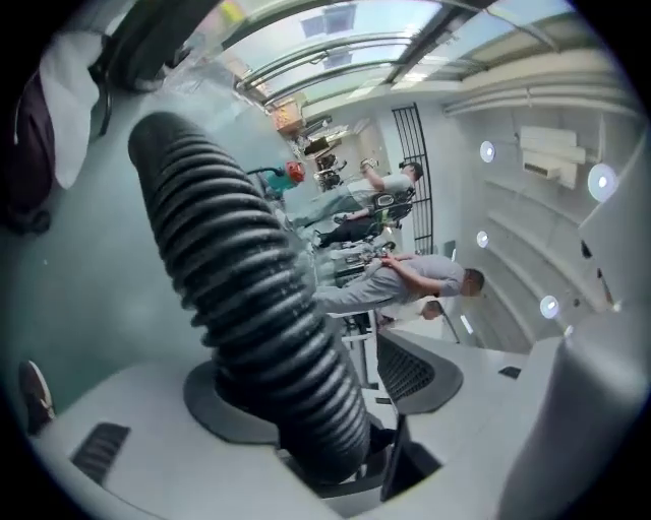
Which of these two is further from the camera: the point at column 402, row 133, the point at column 463, row 238?
=> The point at column 463, row 238
Am I right that the point at column 421, row 200 is closer to the camera than the point at column 339, row 280, or not?
=> No
So is the point at column 382, row 282 further from the camera than 1 foot, would you say?
=> Yes
Does the point at column 451, row 175 sit beyond the 27 feet mark from the camera?
=> No
At what distance from the camera does the point at column 455, row 209 appear?
=> 15.3 feet
